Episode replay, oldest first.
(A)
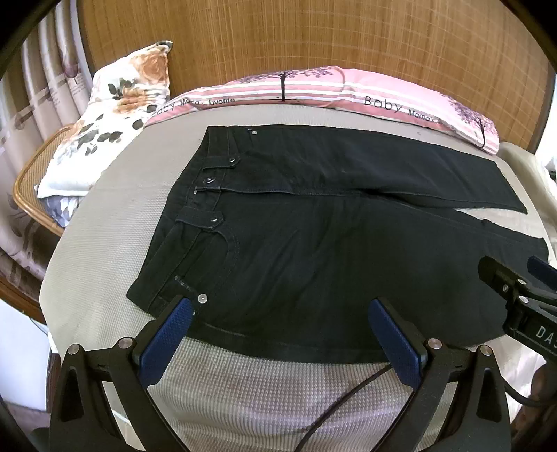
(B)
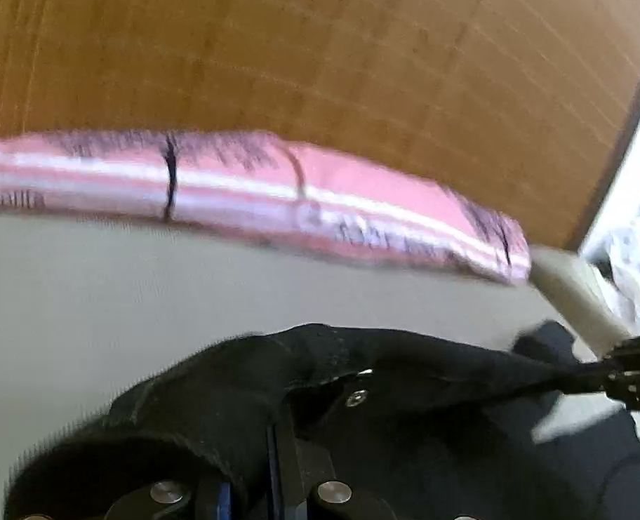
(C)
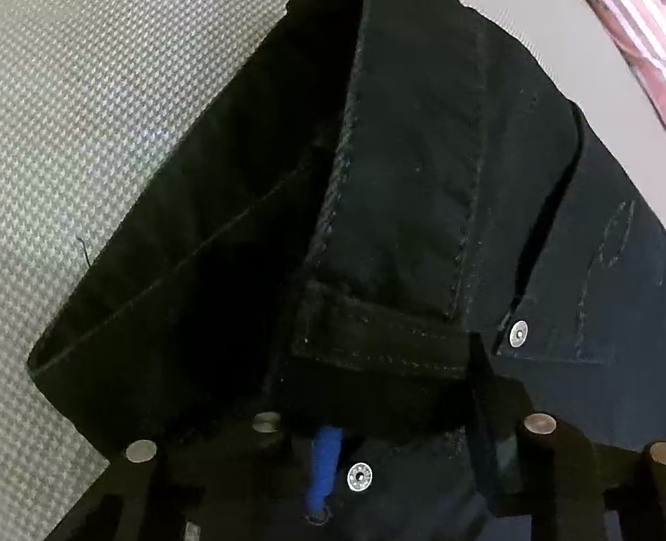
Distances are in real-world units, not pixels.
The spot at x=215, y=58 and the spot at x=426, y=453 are 163 mm apart.
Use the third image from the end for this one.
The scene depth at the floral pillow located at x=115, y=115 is 469 mm.
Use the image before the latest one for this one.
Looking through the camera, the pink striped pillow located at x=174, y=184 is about 396 mm away.
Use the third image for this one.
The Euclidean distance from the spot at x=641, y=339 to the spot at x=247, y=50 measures 268 mm.
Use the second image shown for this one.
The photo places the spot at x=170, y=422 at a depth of 94 mm.
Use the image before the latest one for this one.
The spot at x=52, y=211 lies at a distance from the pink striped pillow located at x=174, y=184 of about 123 mm.
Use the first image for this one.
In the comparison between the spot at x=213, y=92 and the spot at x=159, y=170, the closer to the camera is the spot at x=159, y=170.
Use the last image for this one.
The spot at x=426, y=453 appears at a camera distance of 138 mm.
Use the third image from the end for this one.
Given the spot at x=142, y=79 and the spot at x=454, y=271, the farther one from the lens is the spot at x=142, y=79.
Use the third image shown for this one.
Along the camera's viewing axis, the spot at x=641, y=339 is 211 mm out.
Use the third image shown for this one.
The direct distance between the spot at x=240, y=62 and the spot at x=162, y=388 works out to 117 mm.
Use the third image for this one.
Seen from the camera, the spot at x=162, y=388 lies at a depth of 106 mm.
